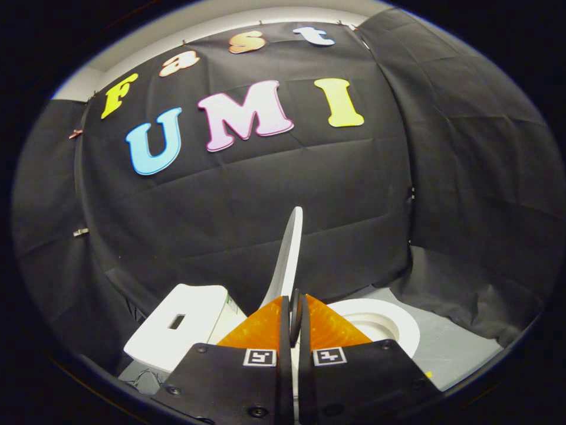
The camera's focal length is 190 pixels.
The white tank at pixel x=180, y=327 has a depth from the camera of 33 cm.
The depth of pixel x=320, y=114 is 71 cm.
The camera sees pixel x=354, y=267 at a depth of 97 cm.
The range from the camera to pixel x=357, y=121 is 73 cm.
The distance from pixel x=385, y=267 to the white tank at pixel x=180, y=327 is 112 cm.
From the lens, pixel x=233, y=164 is about 75 cm away.
